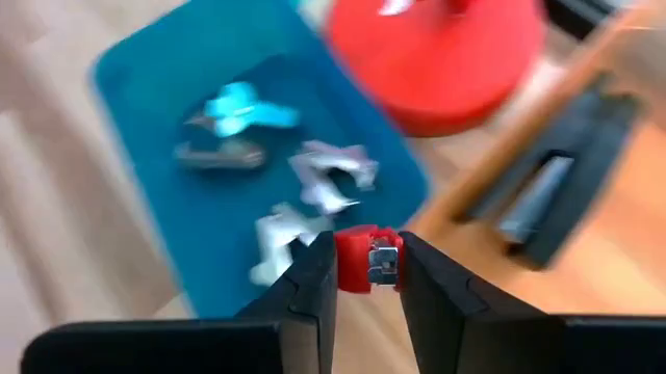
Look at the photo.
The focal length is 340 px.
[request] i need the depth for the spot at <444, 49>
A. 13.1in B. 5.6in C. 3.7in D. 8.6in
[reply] D.
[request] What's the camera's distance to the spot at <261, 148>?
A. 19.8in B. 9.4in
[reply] B.
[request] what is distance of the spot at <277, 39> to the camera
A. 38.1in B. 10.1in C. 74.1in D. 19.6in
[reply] B.
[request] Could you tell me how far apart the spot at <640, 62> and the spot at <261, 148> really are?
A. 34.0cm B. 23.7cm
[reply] B.
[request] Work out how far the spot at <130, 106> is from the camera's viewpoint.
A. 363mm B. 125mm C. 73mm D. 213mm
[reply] D.
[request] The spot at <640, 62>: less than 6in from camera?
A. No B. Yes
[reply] A.
